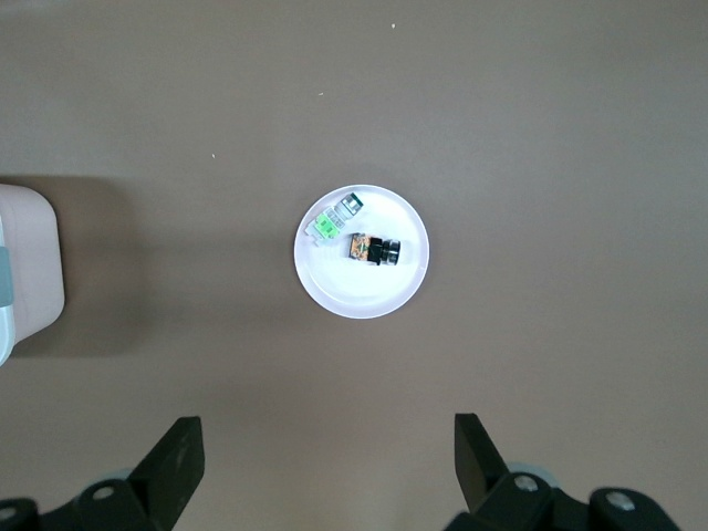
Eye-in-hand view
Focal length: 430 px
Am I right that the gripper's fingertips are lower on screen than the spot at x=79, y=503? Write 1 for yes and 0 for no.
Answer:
0.
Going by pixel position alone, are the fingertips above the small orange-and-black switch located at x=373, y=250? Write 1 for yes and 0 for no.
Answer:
0.
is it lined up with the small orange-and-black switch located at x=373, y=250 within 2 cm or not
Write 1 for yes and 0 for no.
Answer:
0
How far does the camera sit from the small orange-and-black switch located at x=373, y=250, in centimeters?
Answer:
57.5 cm.
